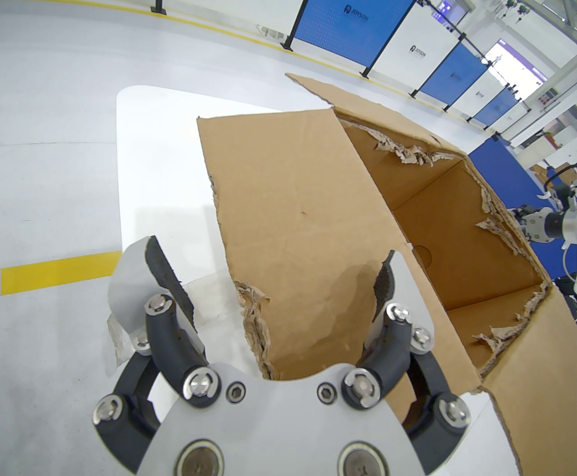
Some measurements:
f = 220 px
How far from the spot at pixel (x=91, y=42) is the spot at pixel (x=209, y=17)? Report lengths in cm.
Roughly 137.3 centimetres.
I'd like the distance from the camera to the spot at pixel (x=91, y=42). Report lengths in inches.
Roughly 51.6 inches.
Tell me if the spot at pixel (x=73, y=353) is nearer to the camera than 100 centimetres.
Yes.
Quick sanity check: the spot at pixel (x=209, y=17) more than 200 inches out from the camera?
No.
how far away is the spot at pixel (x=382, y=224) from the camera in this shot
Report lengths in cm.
Roughly 14.0 centimetres.
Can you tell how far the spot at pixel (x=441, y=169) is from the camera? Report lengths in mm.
Roughly 345 millimetres.
